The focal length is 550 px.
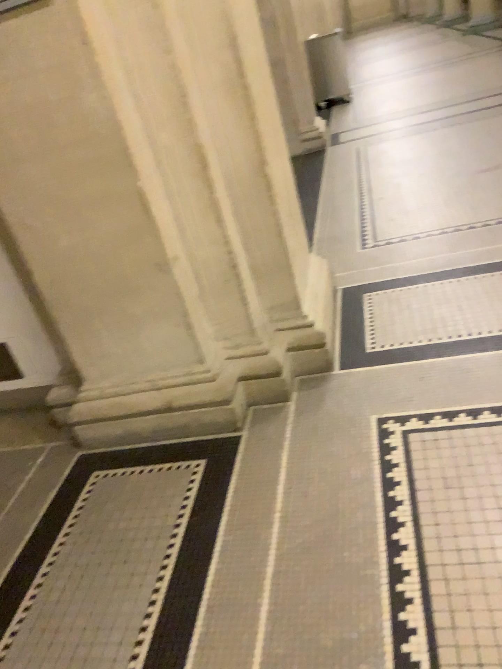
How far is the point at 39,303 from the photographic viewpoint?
220 cm

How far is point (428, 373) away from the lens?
7.22ft

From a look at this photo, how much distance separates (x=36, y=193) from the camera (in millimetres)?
1907

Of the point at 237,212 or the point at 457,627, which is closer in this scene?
the point at 457,627

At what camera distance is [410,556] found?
152cm

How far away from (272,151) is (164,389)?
3.35ft

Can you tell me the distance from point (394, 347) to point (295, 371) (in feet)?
1.47

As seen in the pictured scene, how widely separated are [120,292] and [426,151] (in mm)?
3847

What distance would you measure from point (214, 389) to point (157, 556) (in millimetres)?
660

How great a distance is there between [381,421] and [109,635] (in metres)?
1.13

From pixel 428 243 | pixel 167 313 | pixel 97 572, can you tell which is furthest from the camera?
pixel 428 243

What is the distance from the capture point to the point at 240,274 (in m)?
2.20

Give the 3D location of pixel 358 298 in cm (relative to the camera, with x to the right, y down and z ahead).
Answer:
(57, -15, 291)

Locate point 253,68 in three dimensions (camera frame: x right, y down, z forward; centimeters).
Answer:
(1, -98, 209)

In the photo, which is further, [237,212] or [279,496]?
[237,212]

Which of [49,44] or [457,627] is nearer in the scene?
[457,627]

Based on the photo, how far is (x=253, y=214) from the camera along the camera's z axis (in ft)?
7.18

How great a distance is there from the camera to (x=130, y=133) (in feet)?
6.03

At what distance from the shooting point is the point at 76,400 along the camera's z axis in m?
2.37

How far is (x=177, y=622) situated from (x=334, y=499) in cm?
59

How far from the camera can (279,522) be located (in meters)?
1.74

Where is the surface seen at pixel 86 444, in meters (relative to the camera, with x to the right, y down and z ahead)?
(-0.70, 0.50, 2.37)

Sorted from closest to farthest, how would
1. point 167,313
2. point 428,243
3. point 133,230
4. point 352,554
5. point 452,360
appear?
1. point 352,554
2. point 133,230
3. point 167,313
4. point 452,360
5. point 428,243
